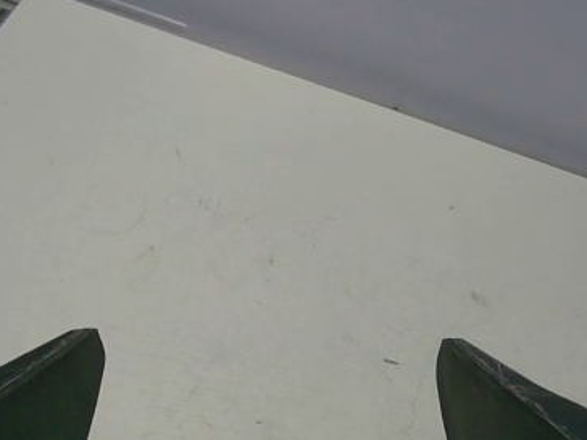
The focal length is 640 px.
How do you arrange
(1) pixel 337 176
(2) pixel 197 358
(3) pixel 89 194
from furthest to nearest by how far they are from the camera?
1. (1) pixel 337 176
2. (3) pixel 89 194
3. (2) pixel 197 358

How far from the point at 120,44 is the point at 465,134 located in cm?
39.8

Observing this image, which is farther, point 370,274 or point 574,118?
point 574,118

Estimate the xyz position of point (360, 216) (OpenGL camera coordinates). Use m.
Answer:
(0.060, 0.002, -0.578)

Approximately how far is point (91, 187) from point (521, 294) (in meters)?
0.387

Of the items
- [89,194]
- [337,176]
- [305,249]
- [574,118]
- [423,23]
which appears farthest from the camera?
[574,118]

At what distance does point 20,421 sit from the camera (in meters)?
0.104

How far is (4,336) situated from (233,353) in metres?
0.147

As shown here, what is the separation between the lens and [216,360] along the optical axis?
0.425 m

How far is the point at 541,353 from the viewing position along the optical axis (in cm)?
53.2

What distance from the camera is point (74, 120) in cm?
54.2

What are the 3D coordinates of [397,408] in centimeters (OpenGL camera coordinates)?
(7.5, -13.6, -44.6)

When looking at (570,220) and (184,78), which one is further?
(570,220)

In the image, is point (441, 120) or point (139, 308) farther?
point (441, 120)

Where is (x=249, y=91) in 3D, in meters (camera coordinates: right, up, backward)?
(-0.045, 0.130, -0.657)

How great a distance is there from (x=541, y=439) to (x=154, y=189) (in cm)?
45.9

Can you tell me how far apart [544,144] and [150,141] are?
483 millimetres

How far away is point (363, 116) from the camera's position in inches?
27.50

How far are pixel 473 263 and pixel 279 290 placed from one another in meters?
0.202

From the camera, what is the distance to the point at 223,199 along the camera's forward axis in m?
0.536

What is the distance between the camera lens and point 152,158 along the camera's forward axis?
54.0 cm

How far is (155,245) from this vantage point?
47.7 centimetres

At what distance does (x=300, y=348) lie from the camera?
455 mm
